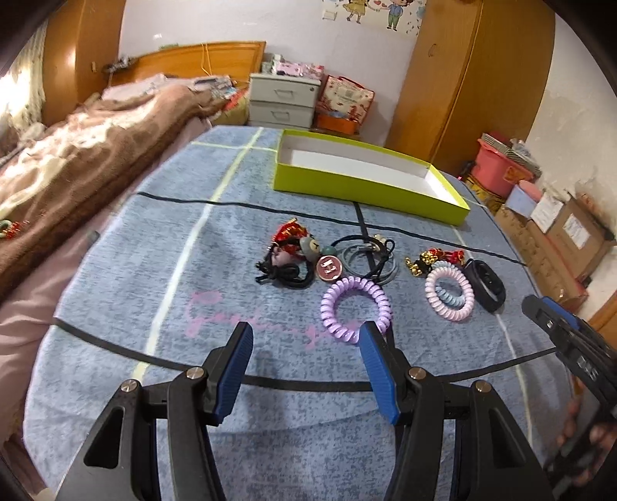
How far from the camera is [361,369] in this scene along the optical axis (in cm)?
13.2

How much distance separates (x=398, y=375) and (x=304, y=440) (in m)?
0.067

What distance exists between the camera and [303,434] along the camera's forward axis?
101mm

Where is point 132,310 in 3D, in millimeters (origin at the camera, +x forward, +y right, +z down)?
(128, -116, 31)

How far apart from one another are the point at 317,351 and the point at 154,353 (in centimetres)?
10.1

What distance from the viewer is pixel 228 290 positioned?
0.159 m

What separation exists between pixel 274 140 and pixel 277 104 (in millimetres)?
1017

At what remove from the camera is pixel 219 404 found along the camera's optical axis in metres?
0.063

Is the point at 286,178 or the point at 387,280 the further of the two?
the point at 286,178

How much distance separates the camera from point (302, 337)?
144mm

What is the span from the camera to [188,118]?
1.937 feet

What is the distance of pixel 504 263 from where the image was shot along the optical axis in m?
0.259

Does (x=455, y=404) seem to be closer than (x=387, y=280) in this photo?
Yes

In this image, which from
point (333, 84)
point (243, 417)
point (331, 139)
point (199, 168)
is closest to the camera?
point (243, 417)

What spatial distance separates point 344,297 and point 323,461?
0.374 ft

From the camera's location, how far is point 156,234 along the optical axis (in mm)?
175

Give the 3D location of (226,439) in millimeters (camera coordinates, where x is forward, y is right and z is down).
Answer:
(93, -40, 89)

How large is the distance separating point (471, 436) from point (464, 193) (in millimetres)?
499

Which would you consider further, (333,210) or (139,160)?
(139,160)

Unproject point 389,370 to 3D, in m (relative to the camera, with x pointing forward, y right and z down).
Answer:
(0.078, 0.031, 0.039)

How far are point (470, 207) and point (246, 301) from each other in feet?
1.394

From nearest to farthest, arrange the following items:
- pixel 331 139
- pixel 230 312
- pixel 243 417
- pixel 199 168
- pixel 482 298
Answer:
pixel 243 417 < pixel 230 312 < pixel 482 298 < pixel 199 168 < pixel 331 139

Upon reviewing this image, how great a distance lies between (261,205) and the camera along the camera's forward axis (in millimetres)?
230
